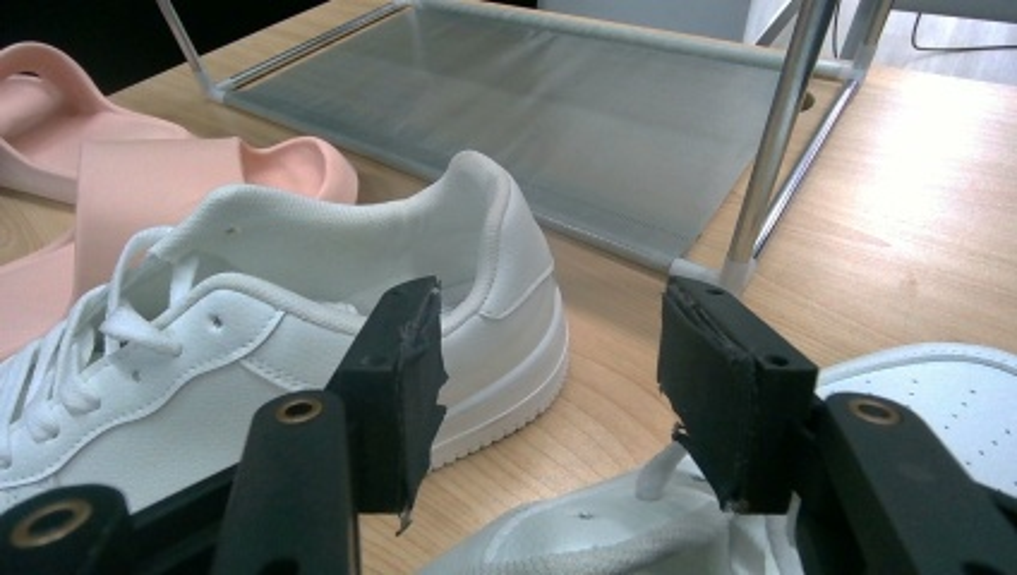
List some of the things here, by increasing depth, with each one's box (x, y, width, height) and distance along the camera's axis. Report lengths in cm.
1. white sneaker: [422, 343, 595, 232]; 9.5 cm
2. white sneaker: [0, 153, 568, 357]; 15.1 cm
3. pink slide sandal: [0, 137, 357, 222]; 24.9 cm
4. metal shoe rack: [158, 0, 734, 292]; 35.8 cm
5. pink slide sandal: [0, 43, 192, 161]; 39.9 cm

